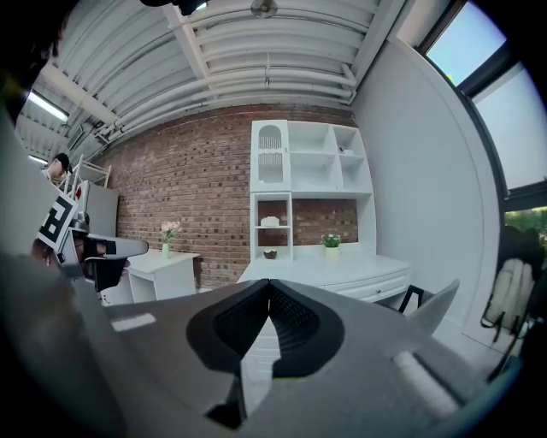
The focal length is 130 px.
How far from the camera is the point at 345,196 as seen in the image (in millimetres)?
1019

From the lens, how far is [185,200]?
1.214 meters

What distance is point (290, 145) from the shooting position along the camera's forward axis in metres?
1.154

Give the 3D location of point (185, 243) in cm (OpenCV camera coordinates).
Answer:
(-89.3, 27.6, 117.9)

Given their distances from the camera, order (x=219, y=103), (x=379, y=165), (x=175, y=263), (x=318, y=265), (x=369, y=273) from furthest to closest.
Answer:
(x=219, y=103)
(x=379, y=165)
(x=175, y=263)
(x=318, y=265)
(x=369, y=273)

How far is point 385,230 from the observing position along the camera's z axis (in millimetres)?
1018

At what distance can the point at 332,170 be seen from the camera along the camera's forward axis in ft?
3.305

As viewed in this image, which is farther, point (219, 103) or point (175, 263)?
point (219, 103)

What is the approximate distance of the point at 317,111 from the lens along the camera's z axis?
1296 mm

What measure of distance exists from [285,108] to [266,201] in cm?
120.5

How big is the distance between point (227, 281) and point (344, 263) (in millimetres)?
1034

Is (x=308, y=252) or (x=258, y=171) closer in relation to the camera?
(x=258, y=171)

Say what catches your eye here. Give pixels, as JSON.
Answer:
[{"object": "grey chair", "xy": [436, 312]}]

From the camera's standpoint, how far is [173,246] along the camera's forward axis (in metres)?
1.175

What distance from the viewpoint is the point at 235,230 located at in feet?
3.903

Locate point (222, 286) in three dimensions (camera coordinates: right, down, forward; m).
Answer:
(-0.483, 0.687, 1.146)

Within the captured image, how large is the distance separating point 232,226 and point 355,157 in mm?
1264

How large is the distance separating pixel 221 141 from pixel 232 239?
107.0 cm
